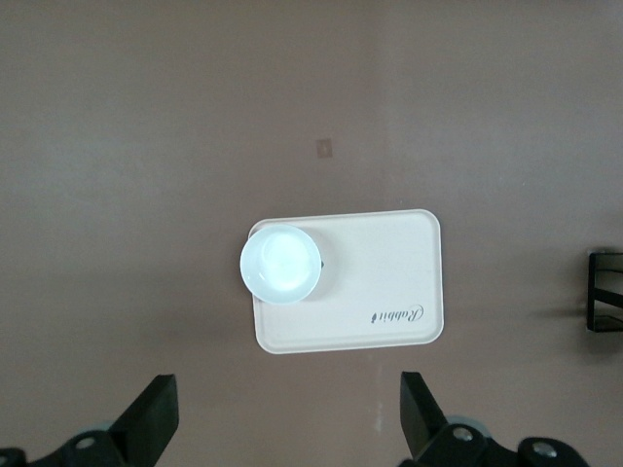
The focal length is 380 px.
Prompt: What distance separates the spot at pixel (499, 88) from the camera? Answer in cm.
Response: approximately 58.7 centimeters

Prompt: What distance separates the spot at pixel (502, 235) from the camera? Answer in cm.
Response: approximately 60.5 centimeters

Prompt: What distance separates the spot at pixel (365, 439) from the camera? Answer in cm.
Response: approximately 62.9 centimeters

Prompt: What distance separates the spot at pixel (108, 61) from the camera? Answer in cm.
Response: approximately 58.1 centimeters

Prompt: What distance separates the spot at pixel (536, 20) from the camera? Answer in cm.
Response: approximately 57.9 centimeters

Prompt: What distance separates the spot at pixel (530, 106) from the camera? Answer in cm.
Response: approximately 58.9 centimeters

